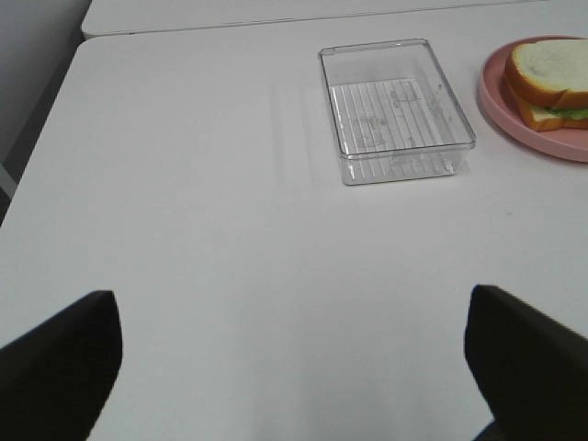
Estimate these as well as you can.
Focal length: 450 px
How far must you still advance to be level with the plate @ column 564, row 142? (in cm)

34.8 cm

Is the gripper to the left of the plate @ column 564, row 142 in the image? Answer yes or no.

Yes

